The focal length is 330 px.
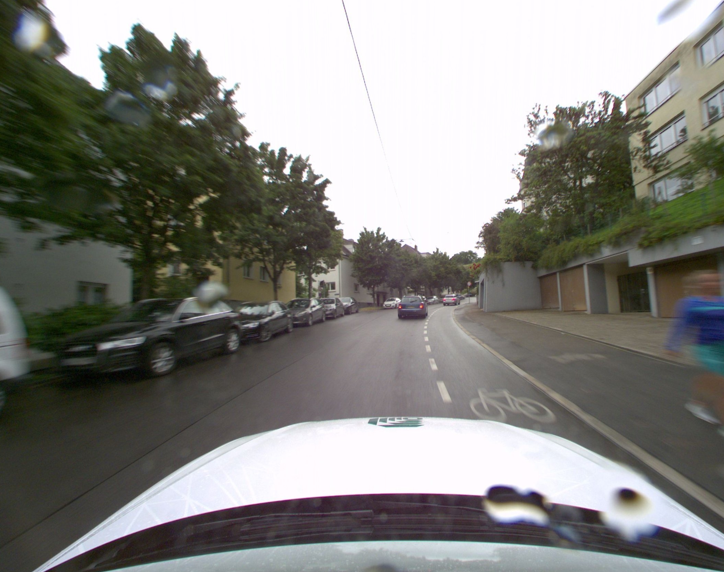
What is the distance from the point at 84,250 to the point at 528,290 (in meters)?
23.3

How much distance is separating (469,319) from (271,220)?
11748 millimetres

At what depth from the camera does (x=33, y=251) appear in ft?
37.2

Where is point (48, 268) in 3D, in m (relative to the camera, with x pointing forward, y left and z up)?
(11.82, 10.12, 0.56)

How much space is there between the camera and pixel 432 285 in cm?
6971

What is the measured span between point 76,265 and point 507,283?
22215 millimetres

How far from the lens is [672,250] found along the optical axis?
10488mm

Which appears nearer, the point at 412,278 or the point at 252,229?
the point at 252,229

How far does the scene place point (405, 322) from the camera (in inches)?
681

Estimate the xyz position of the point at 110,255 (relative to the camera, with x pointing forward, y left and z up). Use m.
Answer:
(14.08, 9.80, 1.18)

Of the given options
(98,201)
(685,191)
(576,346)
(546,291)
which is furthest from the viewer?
(546,291)

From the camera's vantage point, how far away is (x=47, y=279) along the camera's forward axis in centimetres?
1176

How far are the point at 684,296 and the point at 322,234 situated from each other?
1737 centimetres

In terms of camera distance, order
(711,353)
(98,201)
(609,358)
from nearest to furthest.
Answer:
(711,353)
(609,358)
(98,201)

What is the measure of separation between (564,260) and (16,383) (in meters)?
20.8

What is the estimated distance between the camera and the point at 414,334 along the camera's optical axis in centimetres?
1184

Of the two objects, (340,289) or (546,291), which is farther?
(340,289)

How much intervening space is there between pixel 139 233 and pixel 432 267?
6018cm

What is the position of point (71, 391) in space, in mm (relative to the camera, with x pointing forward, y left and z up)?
(6252, 5001, -1820)

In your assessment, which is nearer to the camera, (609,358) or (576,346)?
(609,358)

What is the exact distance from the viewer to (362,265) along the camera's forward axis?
138 feet

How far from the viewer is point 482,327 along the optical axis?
13.1 meters

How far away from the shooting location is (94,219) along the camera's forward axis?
29.5 ft
